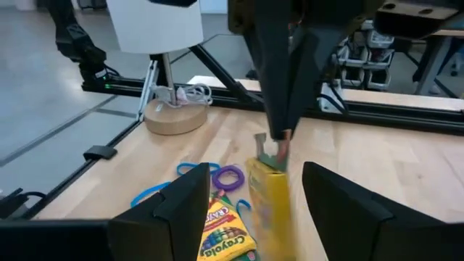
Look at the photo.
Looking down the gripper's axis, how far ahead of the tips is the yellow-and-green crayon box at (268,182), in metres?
Still 0.006 metres.
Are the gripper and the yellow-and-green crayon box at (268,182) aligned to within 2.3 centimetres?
yes
